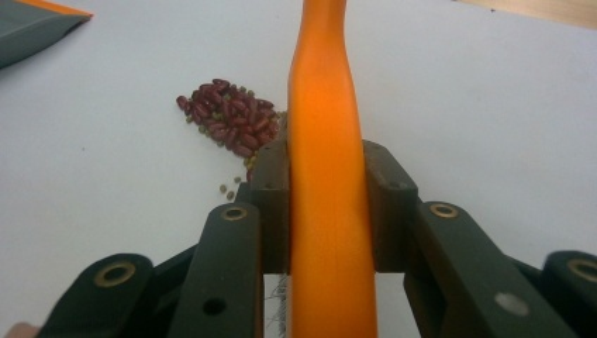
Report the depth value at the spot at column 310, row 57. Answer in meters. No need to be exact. Measured from the camera, the spot at column 310, row 57 is 0.08 meters away.
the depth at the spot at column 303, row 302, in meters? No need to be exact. The z-distance from the camera to the spot at column 303, row 302 is 0.07 meters.
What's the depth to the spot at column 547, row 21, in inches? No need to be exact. The spot at column 547, row 21 appears at a camera distance of 11 inches.
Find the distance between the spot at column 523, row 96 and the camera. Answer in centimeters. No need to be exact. The distance between the lens and the spot at column 523, row 96 is 23 centimeters.
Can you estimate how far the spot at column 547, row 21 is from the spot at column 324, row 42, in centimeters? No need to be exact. The segment joining the spot at column 324, row 42 and the spot at column 547, row 21 has a length of 30 centimeters.
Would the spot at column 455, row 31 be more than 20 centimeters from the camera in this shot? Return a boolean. True
